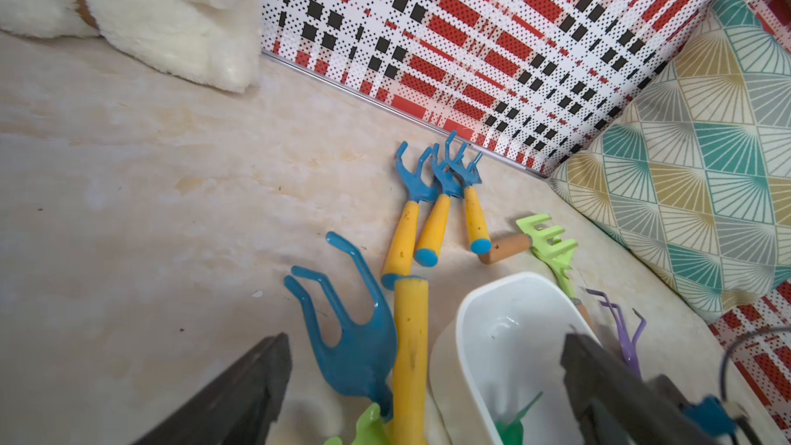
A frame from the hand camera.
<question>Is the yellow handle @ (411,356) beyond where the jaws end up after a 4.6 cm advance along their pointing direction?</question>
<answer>yes</answer>
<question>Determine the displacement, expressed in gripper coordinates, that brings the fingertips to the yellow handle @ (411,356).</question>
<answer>0.8 cm to the left, 8.9 cm down, 5.9 cm forward</answer>
